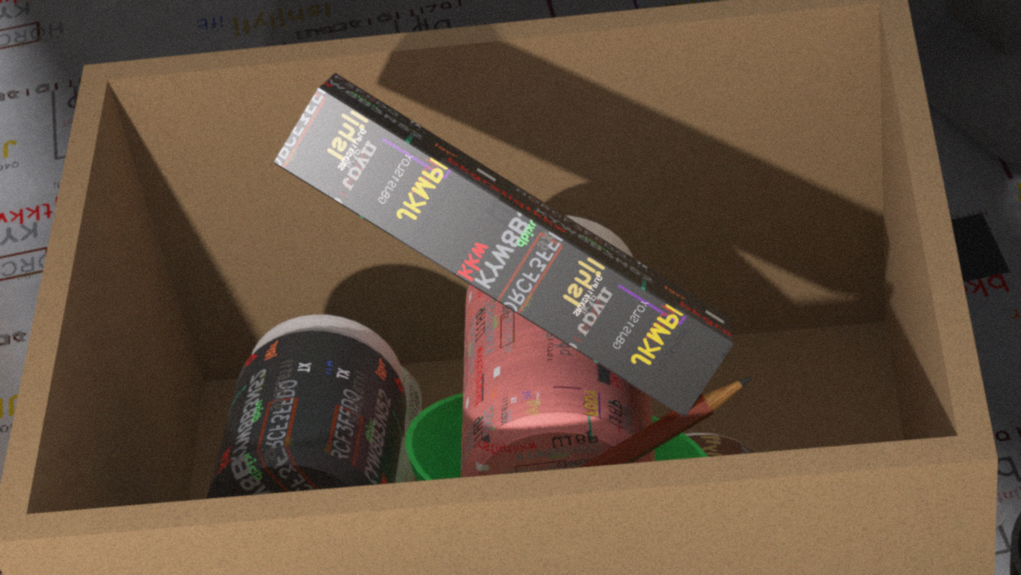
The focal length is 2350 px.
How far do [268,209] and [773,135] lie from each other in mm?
259

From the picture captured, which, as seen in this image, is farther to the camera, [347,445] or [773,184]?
[773,184]

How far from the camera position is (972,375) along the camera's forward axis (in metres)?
0.939

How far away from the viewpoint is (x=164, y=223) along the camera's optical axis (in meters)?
1.212

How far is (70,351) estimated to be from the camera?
1036 millimetres

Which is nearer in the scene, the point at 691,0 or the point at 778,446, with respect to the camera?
the point at 778,446

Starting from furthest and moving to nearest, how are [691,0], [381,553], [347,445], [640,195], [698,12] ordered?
[691,0] → [640,195] → [698,12] → [347,445] → [381,553]

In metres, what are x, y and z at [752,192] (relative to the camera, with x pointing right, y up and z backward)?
(0.123, 0.048, -1.197)

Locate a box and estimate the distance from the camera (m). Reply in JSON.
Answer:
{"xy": [507, 244], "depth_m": 0.994}

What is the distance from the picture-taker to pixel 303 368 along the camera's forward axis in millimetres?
1079

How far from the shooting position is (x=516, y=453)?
1.021 meters

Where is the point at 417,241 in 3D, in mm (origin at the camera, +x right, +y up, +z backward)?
(-39, 19, -996)

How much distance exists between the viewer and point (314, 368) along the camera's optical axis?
107.9cm

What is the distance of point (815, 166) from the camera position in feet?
3.887

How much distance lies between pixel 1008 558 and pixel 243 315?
1.373 feet

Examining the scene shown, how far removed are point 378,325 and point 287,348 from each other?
0.173 meters

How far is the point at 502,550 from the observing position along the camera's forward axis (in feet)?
3.104

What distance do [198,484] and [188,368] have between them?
64 mm
